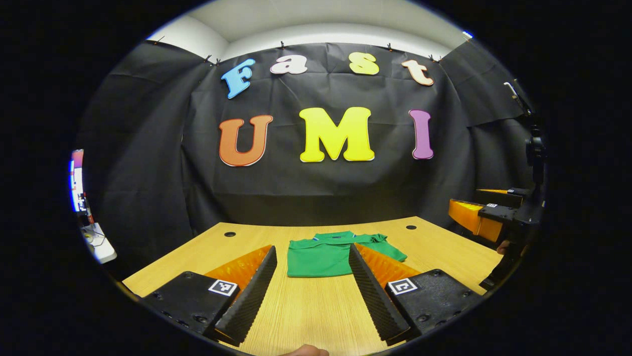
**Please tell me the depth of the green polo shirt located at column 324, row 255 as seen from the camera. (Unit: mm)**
434 millimetres.

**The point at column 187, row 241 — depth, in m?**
0.601 metres.

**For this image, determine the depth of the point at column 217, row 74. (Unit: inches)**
28.5 inches.

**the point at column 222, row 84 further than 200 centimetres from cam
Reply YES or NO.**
NO.

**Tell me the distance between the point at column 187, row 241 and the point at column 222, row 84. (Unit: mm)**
1088 millimetres.

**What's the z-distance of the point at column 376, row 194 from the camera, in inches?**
27.2 inches.

